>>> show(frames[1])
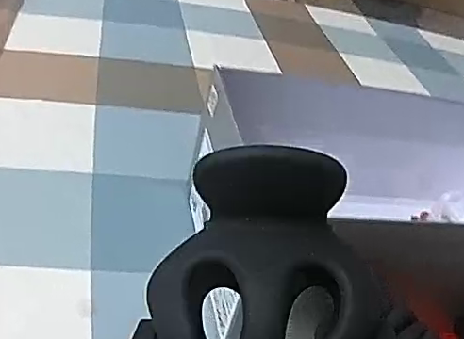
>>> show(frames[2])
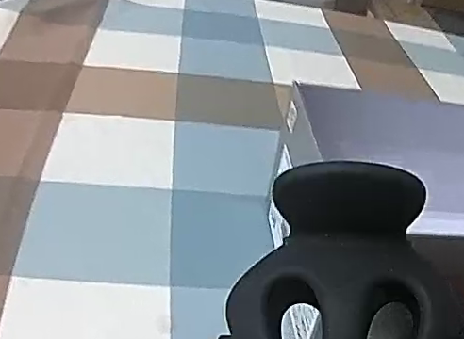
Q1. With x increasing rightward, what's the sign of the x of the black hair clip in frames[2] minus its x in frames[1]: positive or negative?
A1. positive

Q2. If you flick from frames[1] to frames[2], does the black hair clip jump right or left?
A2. right

